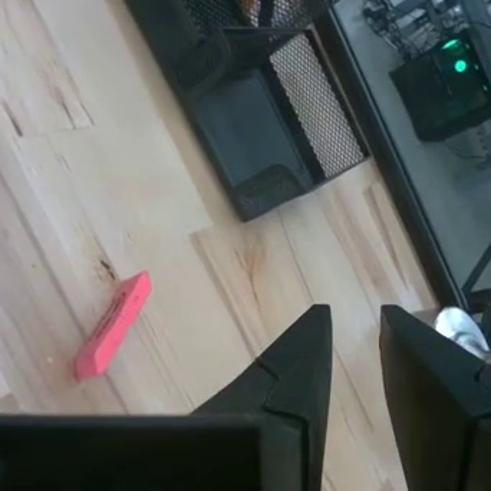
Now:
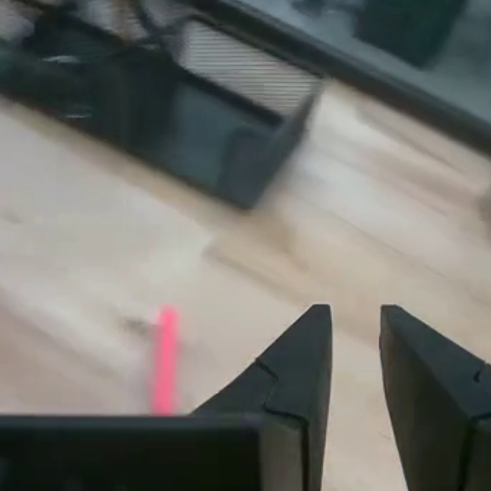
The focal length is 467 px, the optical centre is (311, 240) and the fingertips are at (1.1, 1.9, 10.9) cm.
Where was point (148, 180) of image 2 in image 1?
[185, 141]
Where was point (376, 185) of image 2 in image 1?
[342, 258]
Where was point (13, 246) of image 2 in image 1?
[51, 135]
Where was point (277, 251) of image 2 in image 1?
[243, 269]
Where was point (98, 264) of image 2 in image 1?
[106, 192]
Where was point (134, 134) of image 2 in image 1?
[200, 95]
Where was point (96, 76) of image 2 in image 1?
[208, 38]
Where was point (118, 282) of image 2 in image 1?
[114, 217]
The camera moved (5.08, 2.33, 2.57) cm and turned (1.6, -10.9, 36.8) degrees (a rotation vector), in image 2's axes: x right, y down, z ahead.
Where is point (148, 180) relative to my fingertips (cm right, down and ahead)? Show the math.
In image 1: (185, 141)
Lens distortion: small
Without the rotation = (185, 141) rotated by (-1.6, 10.9, -36.8) degrees = (243, 221)
Disparity in x = 243 − 148 = 95 px
Pixels from centre = 243 − 311 = -68 px
Depth = (focal length × move right − pixels from centre × move ahead) ÷ disparity = (467 × 5.08 − (-68) × 2.57) ÷ 95 = (2372.36 − (-174.76)) ÷ 95 = 2547.12 ÷ 95 = 26.8 cm
Right of the camera = (x − centre x) × depth ÷ focal length = (148 − 311) × 26.8 ÷ 467 = -9.4 cm
Down from the camera = (y − centre y) × depth ÷ focal length = (180 − 240) × 26.8 ÷ 467 = -3.4 cm
Offset = (right, down, depth) − fingertips = (-9.4, -3.4, 26.8) − (1.1, 1.9, 10.9) = (-10.5, -5.3, 15.9) cm
If I closed now, would that point be between the fingertips? no
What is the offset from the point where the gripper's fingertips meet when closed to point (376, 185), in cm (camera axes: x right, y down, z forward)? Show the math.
In image 1: (342, 258)
Lens distortion: small
Without the rotation = (342, 258) rotated by (-1.6, 10.9, -36.8) degrees = (436, 220)
Disparity in x = 436 − 376 = 60 px
Pixels from centre = 436 − 311 = 125 px
Depth = (focal length × move right − pixels from centre × move ahead) ÷ disparity = (467 × 5.08 − 125 × 2.57) ÷ 60 = (2372.36 − 321.25) ÷ 60 = 2051.11 ÷ 60 = 34.2 cm
Right of the camera = (x − centre x) × depth ÷ focal length = (376 − 311) × 34.2 ÷ 467 = 4.8 cm
Down from the camera = (y − centre y) × depth ÷ focal length = (185 − 240) × 34.2 ÷ 467 = -4.0 cm
Offset = (right, down, depth) − fingertips = (4.8, -4.0, 34.2) − (1.1, 1.9, 10.9) = (3.7, -5.9, 23.3) cm
If I closed now, would that point be between the fingertips? no
